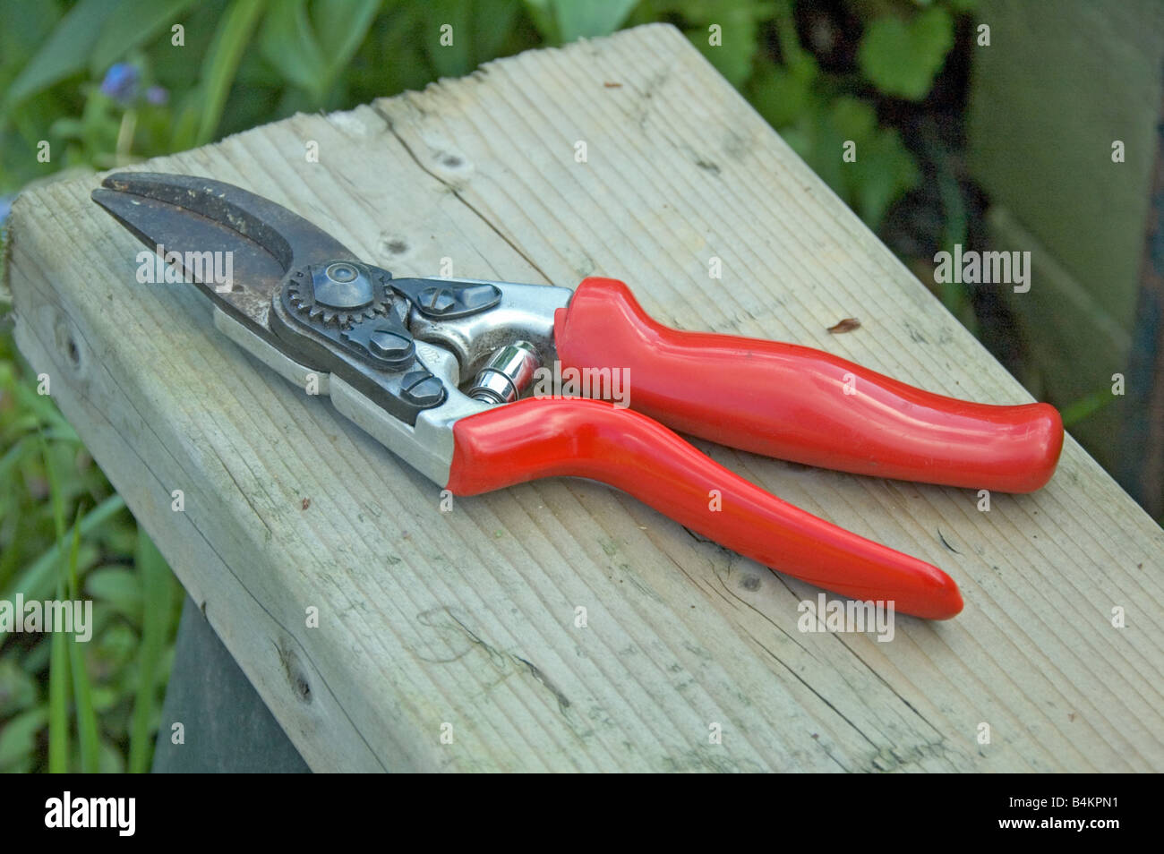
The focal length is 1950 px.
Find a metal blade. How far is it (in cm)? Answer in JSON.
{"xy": [218, 230], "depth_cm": 43.2}
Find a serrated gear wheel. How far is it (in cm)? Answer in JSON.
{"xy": [329, 311], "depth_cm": 41.1}
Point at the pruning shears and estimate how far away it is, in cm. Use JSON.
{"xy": [596, 326], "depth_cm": 41.7}
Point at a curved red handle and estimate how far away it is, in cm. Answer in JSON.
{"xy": [686, 496], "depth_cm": 39.7}
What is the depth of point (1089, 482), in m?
0.422
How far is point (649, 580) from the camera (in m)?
0.395
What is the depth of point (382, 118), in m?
0.487
